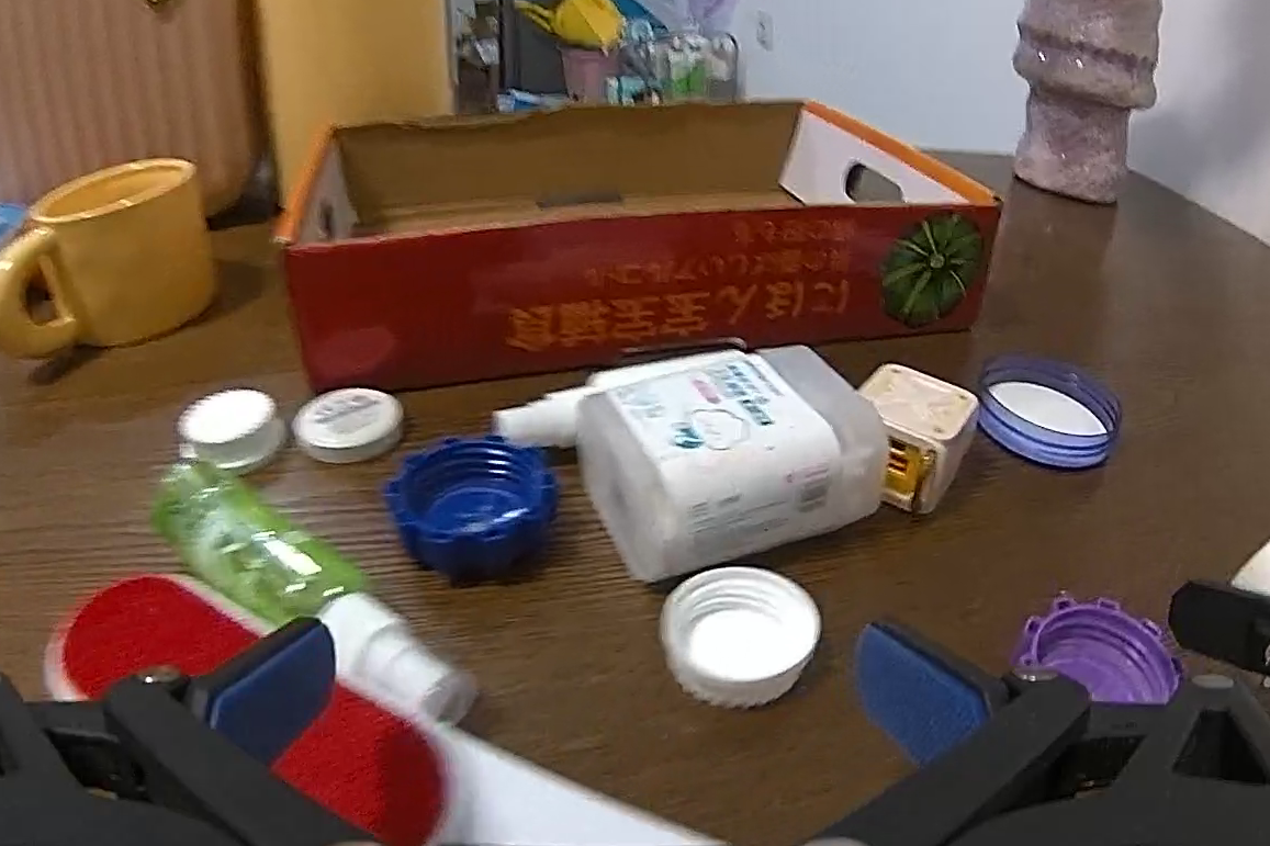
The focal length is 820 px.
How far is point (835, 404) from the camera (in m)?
0.253
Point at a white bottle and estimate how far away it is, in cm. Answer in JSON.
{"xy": [727, 457], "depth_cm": 23.5}
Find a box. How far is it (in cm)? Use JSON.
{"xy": [452, 248], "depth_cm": 31.0}
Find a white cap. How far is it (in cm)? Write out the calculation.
Pixel: (740, 630)
Opposite edges: (662, 637), (818, 637)
Span in the image = 818 - 662 = 156 px
Actual span: about 4.2 cm
Distance from the camera = focal length * actual span / span in the image = 820 * 4.2 / 156 = 22.1 cm
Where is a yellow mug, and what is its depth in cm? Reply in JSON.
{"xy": [117, 244], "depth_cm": 36.1}
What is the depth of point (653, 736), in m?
0.204
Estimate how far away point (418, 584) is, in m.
0.251
